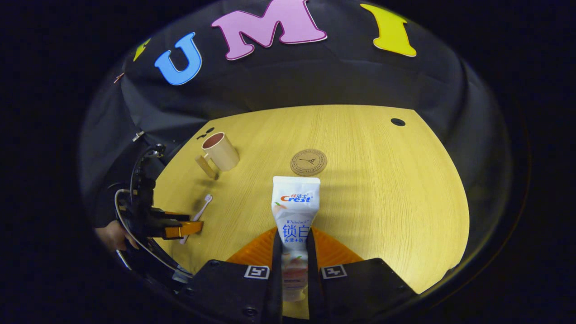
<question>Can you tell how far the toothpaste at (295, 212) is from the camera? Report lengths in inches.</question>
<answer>4.8 in.</answer>
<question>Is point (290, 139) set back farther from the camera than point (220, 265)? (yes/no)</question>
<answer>Yes.</answer>
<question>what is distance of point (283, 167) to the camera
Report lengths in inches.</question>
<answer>14.2 in.</answer>
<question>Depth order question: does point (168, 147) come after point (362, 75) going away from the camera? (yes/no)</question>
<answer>Yes.</answer>
